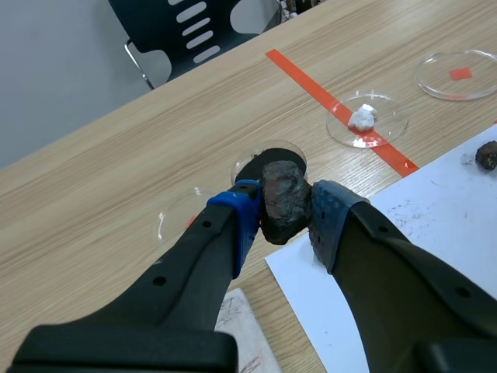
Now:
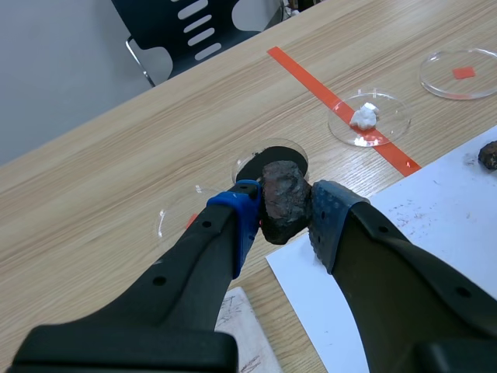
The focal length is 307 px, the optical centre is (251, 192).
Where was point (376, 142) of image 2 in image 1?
[374, 143]
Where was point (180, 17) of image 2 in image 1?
[179, 20]
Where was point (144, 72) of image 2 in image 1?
[143, 75]
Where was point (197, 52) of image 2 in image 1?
[196, 55]
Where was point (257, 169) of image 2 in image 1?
[256, 170]
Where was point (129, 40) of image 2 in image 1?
[128, 43]
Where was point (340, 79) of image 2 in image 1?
[338, 81]
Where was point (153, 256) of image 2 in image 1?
[153, 258]
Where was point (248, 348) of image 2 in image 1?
[248, 349]
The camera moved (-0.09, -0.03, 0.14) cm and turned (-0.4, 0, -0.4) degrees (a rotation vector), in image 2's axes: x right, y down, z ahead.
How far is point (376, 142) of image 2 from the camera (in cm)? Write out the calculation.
Same point in image 1: (374, 143)
Lens distortion: small
Corrected for the turn = (374, 143) rotated by (0.4, 0, 0.4) degrees = (374, 142)
Shift in x = 374 - 376 = -2 px, too small to triangulate
Depth ≈ 34.3 cm
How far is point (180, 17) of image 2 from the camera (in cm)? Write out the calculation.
Same point in image 1: (179, 20)
Lens distortion: small
Corrected for the turn = (179, 20) rotated by (0.4, 0, 0.4) degrees = (180, 17)
Shift in x = 180 - 180 = 0 px, too small to triangulate
Depth ≈ 99.9 cm
